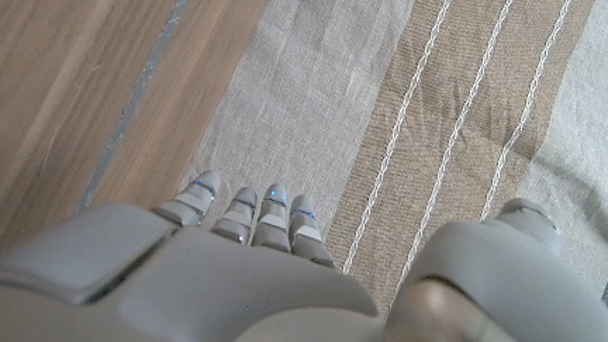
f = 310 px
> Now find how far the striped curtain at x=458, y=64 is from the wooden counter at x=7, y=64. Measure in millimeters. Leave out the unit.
592
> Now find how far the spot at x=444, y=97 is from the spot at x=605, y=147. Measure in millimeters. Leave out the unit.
342
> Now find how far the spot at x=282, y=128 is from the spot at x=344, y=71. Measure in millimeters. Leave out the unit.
144
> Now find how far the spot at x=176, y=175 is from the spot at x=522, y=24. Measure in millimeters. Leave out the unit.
659
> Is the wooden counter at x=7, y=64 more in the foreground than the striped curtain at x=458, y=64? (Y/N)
Y
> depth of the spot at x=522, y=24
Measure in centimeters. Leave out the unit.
56.3
